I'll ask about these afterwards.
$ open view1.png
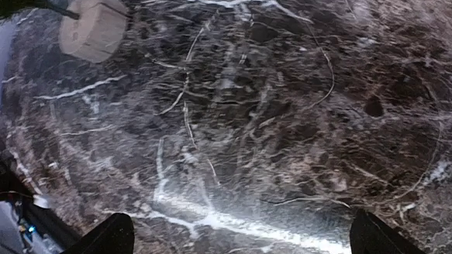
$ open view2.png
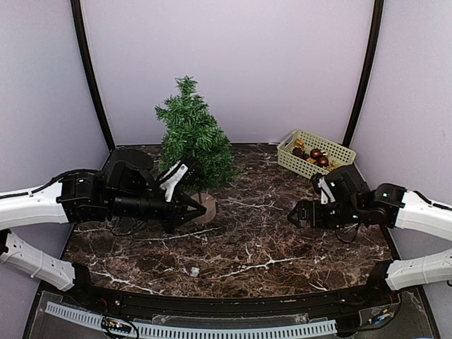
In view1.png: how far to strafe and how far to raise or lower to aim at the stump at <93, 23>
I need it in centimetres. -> left by 17.7 cm and up by 4.8 cm
